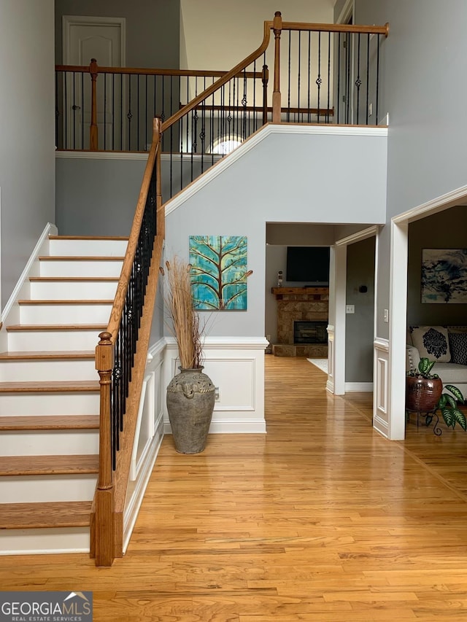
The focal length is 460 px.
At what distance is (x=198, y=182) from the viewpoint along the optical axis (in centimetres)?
442

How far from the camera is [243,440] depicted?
4340mm

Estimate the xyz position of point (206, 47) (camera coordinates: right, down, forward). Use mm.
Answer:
(-461, -4574, 8023)

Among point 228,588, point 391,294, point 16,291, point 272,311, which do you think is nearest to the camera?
point 228,588

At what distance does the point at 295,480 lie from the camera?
339cm

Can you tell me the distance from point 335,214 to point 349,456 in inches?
88.9

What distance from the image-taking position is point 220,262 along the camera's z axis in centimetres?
450

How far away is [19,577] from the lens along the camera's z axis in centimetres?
217

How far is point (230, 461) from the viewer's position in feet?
12.3

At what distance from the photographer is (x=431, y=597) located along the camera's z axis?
2102 millimetres

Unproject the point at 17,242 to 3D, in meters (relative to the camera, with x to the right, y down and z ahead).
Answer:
(-1.70, -0.54, 3.66)

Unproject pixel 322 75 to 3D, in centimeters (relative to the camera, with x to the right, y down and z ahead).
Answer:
(163, -434, 854)

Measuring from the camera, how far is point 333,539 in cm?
256

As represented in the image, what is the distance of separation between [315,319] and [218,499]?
8034mm

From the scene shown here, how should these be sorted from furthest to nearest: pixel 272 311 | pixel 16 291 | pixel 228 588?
pixel 272 311 → pixel 16 291 → pixel 228 588

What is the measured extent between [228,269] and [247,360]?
912 mm

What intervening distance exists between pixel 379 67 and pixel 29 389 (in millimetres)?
4433

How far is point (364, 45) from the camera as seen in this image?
17.6ft

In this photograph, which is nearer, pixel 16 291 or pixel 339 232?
pixel 16 291

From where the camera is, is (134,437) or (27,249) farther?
(27,249)

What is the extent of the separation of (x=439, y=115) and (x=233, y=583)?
3.35 metres

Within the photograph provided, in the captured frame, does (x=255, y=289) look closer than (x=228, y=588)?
No

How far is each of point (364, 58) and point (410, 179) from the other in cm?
238
